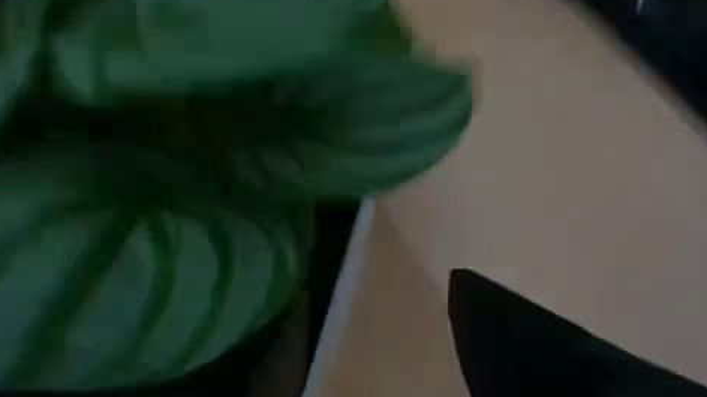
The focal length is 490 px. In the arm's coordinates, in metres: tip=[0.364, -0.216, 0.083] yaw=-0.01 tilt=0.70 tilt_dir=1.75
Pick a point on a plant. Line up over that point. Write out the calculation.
Plant: at (50, 292)
Going straight down, the gripper lands at: (387, 316)
Gap right in the image ≈ -0.048 m
Gap up in the image ≈ -0.006 m (as if seen from straight overhead; perspective puts the point's pixel above the landing spot)
Image right, in the arm's axes = (cos(yaw), sin(yaw)) = (cos(-0.01), sin(-0.01)) = (1.000, -0.010)
Image up, in the arm's axes = (-sin(yaw), cos(yaw)) = (0.010, 1.000)
Move = gap right × image right + gap up × image up = -0.048 × (1.000, -0.010) + (-0.006) × (0.010, 1.000) = (-0.048, -0.006) m
Goal = tip + move = (0.364, -0.216) + (-0.048, -0.006) = (0.316, -0.222) m
Distance to move = √((-0.048)² + (-0.006)²) = 0.048 m
Already lined up (within 0.02 m)? 0.048 ≥ 0.02, so no
